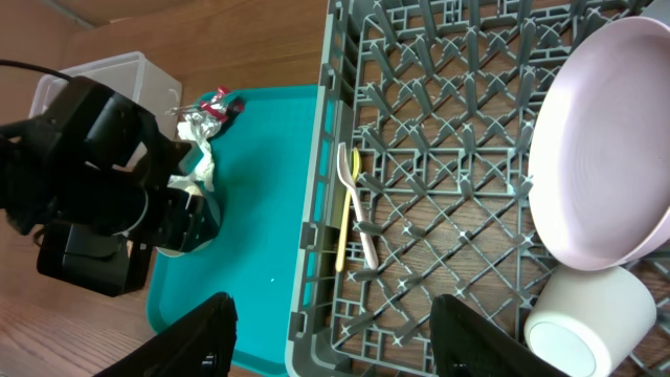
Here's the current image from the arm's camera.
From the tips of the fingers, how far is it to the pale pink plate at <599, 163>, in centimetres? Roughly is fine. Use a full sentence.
The pale pink plate at <599, 163> is located 31 cm from the end effector's fingertips.

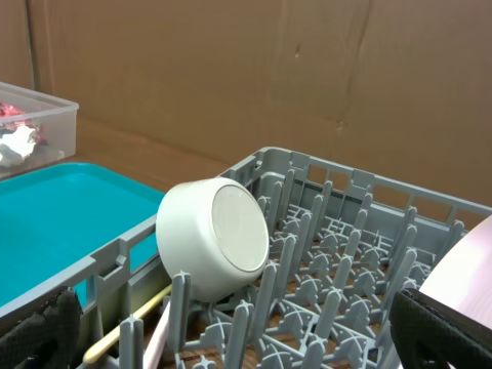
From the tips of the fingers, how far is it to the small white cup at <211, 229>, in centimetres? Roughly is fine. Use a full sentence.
The small white cup at <211, 229> is located 18 cm from the end effector's fingertips.

